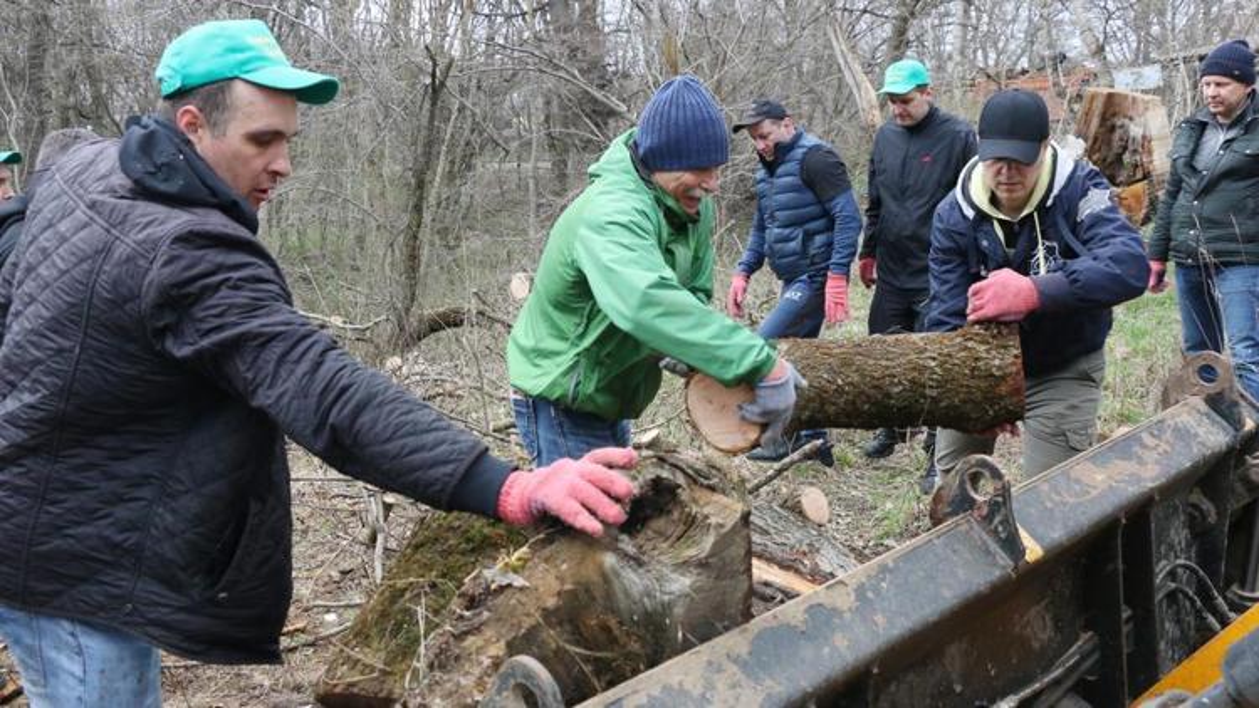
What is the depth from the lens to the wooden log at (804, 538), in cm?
361.7
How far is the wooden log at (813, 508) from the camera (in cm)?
444.1
